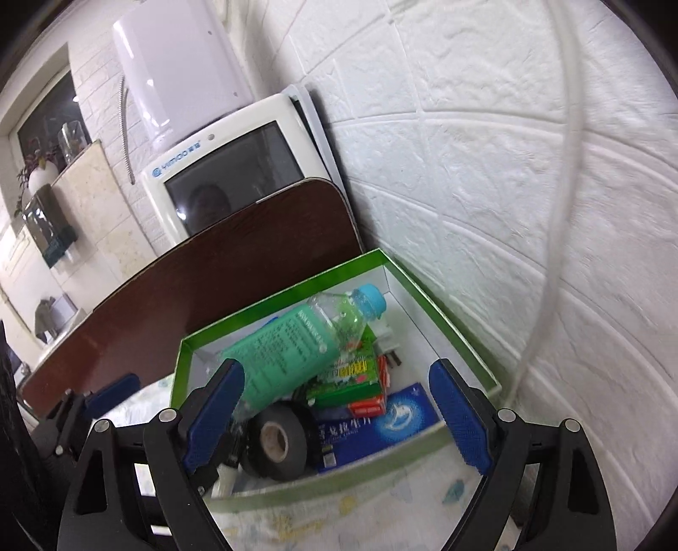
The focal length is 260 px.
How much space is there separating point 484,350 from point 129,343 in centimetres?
41.3

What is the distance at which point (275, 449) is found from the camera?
184mm

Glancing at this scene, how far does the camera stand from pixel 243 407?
0.520 ft

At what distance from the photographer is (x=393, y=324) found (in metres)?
0.289

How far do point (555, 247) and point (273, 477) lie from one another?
249 millimetres

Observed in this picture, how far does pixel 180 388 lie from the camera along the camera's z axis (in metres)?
0.233

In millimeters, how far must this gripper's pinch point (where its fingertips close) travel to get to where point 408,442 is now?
67

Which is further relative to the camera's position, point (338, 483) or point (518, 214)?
point (338, 483)

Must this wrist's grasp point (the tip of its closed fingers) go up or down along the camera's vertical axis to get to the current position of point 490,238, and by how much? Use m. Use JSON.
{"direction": "up", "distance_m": 0.067}

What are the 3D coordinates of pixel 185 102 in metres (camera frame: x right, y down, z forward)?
(-0.195, -0.240, 0.229)

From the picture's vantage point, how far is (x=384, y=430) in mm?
183

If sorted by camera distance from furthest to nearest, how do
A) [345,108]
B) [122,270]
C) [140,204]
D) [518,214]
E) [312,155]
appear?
[122,270], [140,204], [312,155], [345,108], [518,214]

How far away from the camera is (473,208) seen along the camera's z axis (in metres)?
0.136

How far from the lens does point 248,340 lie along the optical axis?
0.570 feet

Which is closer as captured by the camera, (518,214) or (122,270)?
(518,214)

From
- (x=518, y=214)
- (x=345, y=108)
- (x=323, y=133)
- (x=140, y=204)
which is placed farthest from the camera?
(x=140, y=204)

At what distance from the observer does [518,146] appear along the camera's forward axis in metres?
0.082

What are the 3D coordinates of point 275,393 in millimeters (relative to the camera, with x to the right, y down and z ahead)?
(-43, 72, 167)

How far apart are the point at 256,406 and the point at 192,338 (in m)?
0.172

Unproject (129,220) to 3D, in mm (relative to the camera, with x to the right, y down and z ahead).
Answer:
(-636, -212, 593)

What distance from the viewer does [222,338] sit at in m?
0.296

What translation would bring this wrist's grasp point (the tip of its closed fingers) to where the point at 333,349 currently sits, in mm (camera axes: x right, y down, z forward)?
(-4, 6, 52)

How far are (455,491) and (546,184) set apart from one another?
0.675 ft

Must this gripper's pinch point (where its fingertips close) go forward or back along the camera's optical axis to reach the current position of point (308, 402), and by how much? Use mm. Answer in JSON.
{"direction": "forward", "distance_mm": 62}

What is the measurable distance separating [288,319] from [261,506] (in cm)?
16.5

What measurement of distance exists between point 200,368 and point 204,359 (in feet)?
0.051

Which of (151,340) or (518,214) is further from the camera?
(151,340)
